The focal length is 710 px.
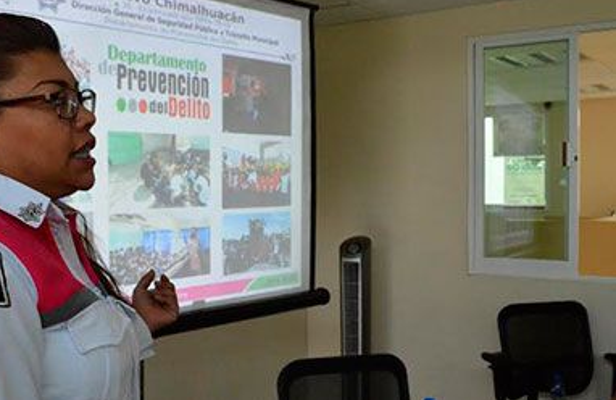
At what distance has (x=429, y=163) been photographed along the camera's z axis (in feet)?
14.1

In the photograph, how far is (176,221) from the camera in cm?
288

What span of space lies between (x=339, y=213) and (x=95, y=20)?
2347 millimetres

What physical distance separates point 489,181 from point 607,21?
102 centimetres

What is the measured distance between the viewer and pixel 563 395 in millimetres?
3551

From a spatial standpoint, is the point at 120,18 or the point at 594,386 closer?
the point at 120,18

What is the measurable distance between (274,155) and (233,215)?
0.40 m

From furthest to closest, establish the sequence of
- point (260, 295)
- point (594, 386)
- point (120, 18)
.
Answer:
point (594, 386)
point (260, 295)
point (120, 18)

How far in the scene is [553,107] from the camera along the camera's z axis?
403 cm

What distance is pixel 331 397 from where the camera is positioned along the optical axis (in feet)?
7.64

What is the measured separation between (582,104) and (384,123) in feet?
19.3

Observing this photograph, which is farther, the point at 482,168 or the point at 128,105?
the point at 482,168

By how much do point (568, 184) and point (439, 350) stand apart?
46.9 inches

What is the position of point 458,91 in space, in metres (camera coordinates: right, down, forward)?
(0.86, -0.63, 4.20)

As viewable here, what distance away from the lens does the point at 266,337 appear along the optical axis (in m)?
4.28

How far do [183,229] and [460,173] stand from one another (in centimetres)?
192

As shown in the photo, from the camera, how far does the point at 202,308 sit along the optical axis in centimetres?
292

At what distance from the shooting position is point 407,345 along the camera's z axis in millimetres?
4338

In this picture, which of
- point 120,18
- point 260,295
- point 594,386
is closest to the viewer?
point 120,18

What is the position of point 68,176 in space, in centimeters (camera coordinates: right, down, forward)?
(-38, -4, 112)

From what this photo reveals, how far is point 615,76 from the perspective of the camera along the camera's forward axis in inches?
277

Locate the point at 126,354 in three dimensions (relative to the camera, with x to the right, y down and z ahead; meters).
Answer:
(-0.28, 0.24, 1.09)

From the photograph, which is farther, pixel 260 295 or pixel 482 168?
pixel 482 168
